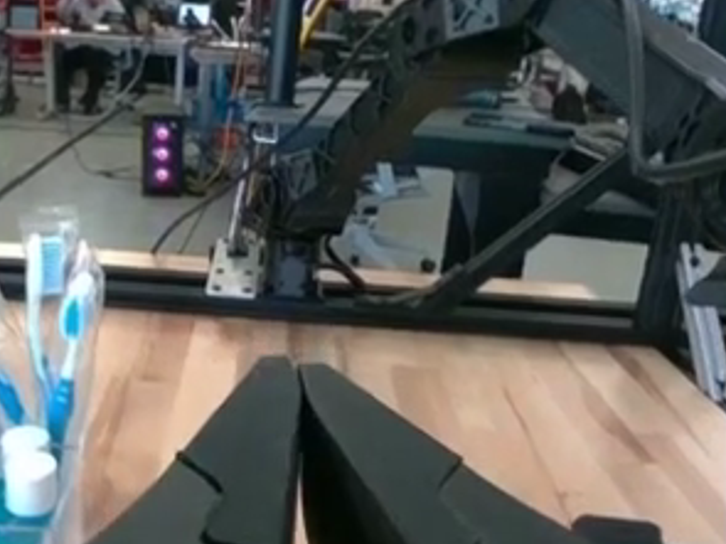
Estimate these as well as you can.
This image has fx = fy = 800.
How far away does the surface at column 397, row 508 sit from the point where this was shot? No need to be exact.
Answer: The camera is 0.07 meters from the surface at column 397, row 508.
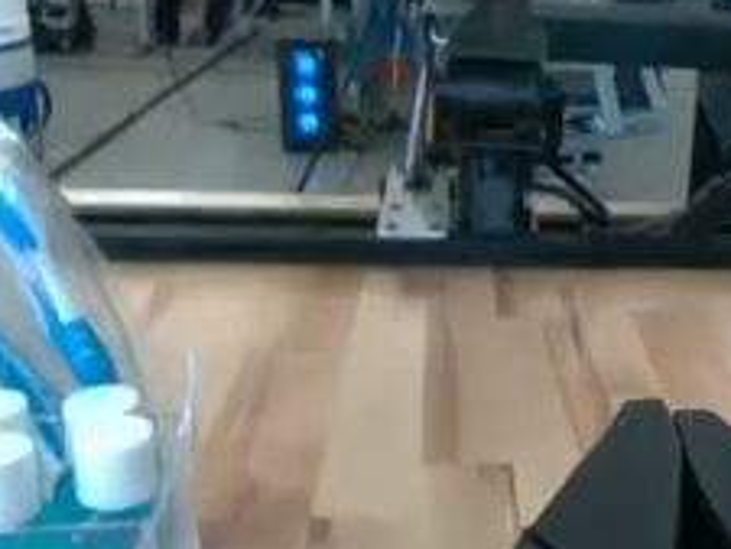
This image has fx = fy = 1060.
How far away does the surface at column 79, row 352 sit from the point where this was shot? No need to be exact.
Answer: The camera is 0.25 meters from the surface at column 79, row 352.
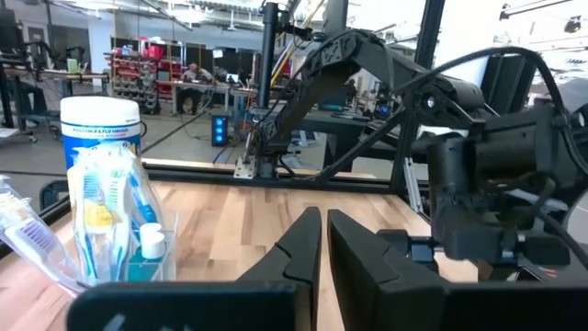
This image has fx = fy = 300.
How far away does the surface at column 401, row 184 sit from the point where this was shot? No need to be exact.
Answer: The camera is 0.52 meters from the surface at column 401, row 184.
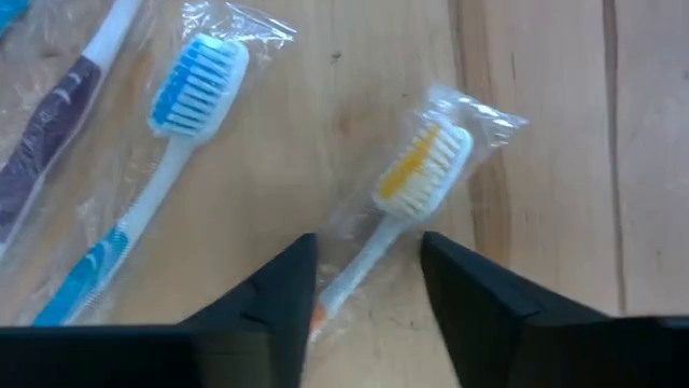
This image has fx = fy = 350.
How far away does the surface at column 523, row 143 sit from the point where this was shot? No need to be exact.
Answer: The camera is 0.10 meters from the surface at column 523, row 143.
